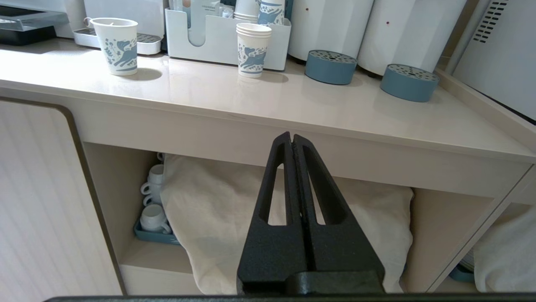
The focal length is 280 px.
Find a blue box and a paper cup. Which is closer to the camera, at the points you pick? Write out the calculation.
Blue box: at (145, 236), depth ≈ 78.5 cm
Paper cup: at (276, 14), depth ≈ 61.5 cm
Compare the depths: 61.5 < 78.5
Closer: paper cup
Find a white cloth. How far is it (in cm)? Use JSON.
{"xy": [209, 193], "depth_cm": 75.1}
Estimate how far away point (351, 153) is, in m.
0.487
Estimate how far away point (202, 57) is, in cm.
64.9
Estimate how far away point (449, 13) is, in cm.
63.0
